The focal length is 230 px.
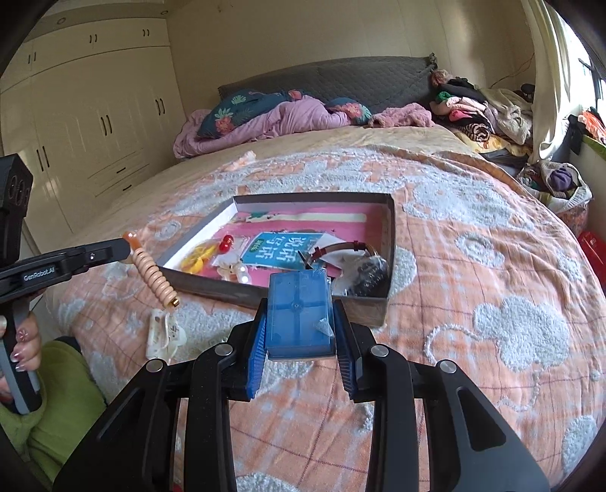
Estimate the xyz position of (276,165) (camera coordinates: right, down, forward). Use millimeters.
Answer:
(-81, -276, 737)

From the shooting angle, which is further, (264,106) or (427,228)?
(264,106)

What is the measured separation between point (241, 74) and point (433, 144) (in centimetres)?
219.9

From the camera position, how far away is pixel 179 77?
206.2cm

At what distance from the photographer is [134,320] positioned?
25.7cm

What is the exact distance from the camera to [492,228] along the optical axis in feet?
0.91

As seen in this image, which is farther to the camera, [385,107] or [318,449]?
[385,107]

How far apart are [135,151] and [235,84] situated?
1.27 m

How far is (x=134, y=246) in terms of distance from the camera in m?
0.17

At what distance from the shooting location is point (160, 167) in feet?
7.22

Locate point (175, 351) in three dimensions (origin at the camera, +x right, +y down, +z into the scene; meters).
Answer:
(-0.134, 0.110, 0.206)

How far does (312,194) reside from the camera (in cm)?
39.7

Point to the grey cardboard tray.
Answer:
[392, 226]

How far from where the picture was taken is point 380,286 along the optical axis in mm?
210

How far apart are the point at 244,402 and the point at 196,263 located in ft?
0.69

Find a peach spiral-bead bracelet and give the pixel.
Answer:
[153, 270]

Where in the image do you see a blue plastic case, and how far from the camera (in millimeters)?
(300, 315), 101 millimeters

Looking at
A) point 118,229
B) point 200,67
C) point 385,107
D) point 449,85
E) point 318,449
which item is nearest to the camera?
point 318,449

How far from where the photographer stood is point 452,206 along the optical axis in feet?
1.17

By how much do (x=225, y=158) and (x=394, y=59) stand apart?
66.22 inches
